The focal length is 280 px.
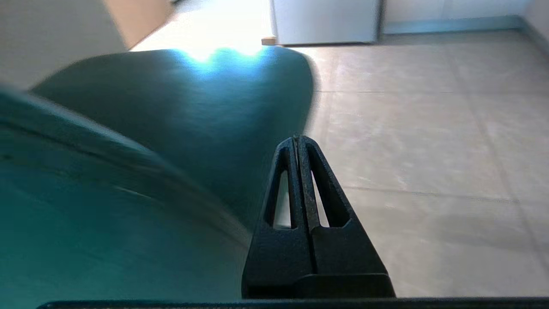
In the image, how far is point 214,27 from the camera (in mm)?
2261

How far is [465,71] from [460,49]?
22.3cm

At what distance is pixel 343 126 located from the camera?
3.803 ft

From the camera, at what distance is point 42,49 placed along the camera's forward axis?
549 millimetres

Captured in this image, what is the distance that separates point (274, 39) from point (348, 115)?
905 mm

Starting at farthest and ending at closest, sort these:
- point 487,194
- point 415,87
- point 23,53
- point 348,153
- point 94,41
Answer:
1. point 415,87
2. point 348,153
3. point 487,194
4. point 94,41
5. point 23,53

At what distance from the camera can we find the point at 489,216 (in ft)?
2.565

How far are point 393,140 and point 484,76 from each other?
0.624 meters

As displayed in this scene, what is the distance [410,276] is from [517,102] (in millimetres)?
904

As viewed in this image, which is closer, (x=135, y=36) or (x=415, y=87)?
(x=415, y=87)

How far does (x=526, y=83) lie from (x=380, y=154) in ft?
2.536

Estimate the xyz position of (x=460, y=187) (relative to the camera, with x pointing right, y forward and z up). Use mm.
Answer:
(583, 865, -100)

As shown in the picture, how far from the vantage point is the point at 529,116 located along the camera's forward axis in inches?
40.68

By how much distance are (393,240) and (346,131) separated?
0.497m

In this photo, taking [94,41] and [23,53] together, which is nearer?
[23,53]

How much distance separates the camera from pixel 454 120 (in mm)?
1083

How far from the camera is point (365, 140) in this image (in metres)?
1.079

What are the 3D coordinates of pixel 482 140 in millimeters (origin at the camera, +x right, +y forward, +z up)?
(746, 988, 57)

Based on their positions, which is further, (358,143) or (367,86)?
(367,86)

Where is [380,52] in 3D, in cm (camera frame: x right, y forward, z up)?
(59.3, 156.7, 59.1)

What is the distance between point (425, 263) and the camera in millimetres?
718

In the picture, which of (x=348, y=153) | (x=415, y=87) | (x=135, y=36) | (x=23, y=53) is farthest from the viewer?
(x=135, y=36)

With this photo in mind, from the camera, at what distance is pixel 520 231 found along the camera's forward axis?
2.423 feet
